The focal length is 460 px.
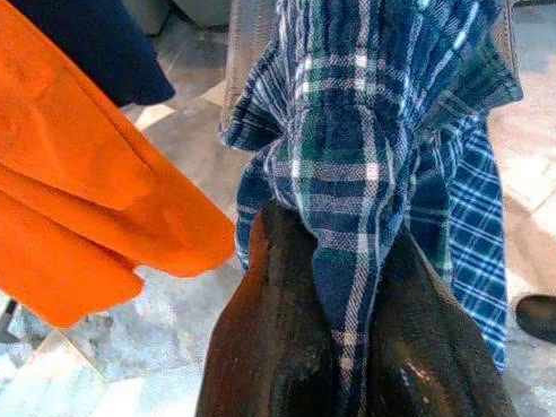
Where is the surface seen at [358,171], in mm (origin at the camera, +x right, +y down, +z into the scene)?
(12, -5, 65)

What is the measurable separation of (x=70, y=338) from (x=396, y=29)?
1034 millimetres

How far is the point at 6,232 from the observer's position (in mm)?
590

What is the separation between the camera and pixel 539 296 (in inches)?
27.13

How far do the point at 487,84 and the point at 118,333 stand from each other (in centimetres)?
93.8

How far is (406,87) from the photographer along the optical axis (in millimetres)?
74

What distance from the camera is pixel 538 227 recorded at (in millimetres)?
750

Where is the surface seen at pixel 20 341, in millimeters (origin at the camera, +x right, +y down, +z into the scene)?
(-542, 281, 1000)

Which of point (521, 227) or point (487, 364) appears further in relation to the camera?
point (521, 227)

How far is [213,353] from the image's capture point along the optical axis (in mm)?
62

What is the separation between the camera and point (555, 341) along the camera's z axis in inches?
25.61

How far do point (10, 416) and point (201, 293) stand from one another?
1.466 feet

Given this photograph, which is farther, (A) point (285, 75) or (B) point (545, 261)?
(B) point (545, 261)

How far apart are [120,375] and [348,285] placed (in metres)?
0.930

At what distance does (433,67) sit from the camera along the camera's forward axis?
0.277 feet

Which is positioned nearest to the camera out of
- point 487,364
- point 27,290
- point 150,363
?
point 487,364

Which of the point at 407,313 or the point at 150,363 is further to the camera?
the point at 150,363

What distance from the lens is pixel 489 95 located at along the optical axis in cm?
11.6

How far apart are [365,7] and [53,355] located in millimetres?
1054

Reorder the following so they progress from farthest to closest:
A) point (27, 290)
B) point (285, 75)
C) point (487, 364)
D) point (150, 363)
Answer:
point (150, 363), point (27, 290), point (285, 75), point (487, 364)

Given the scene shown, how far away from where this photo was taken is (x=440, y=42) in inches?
3.24

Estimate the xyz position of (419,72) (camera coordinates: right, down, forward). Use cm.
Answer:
(2.5, -2.4, 8.0)

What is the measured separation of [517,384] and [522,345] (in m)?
0.058
